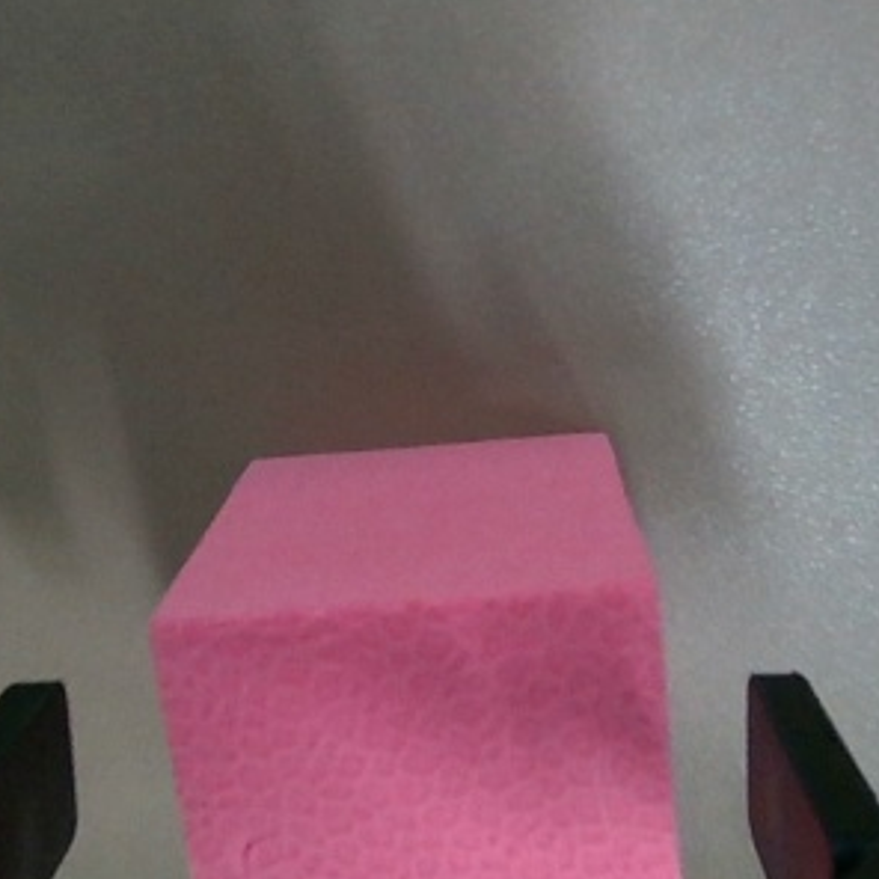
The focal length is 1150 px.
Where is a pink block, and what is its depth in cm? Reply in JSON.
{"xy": [411, 663], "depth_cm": 13.0}
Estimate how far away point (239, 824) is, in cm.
13.3
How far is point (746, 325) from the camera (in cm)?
18.2
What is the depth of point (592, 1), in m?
0.174
